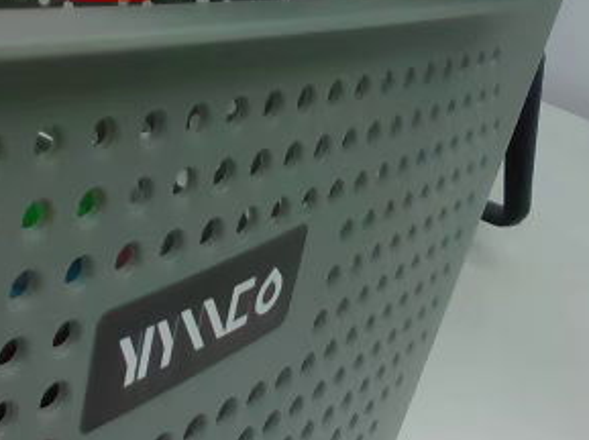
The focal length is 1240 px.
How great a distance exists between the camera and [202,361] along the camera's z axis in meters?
0.21

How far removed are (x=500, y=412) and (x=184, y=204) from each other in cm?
27.1

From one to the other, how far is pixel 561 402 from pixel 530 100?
139 millimetres

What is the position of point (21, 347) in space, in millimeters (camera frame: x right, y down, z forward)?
(-37, 17, 167)

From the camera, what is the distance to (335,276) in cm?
24.9

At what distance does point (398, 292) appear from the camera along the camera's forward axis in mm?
291

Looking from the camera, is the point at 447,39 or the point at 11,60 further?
the point at 447,39

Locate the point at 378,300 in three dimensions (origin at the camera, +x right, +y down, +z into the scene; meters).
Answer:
(0.019, 0.018, 0.278)

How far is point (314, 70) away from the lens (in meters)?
0.20

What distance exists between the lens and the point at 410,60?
0.24 m

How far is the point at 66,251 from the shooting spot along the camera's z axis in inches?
6.56

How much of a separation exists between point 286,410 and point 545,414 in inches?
8.25

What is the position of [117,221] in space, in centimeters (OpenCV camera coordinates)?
(-2.5, 0.0, 17.3)

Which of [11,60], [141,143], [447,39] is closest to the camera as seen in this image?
[11,60]

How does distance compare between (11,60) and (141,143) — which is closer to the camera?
(11,60)

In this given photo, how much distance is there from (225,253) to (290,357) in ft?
0.16

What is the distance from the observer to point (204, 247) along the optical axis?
0.20 m

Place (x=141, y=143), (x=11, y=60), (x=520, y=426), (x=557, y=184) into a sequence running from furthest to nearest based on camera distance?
(x=557, y=184), (x=520, y=426), (x=141, y=143), (x=11, y=60)

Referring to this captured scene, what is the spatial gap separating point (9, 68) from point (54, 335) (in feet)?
0.16

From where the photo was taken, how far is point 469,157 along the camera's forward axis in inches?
11.79

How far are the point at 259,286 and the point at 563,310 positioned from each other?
339mm

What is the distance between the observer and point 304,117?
20.7 centimetres

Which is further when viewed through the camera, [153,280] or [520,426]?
[520,426]
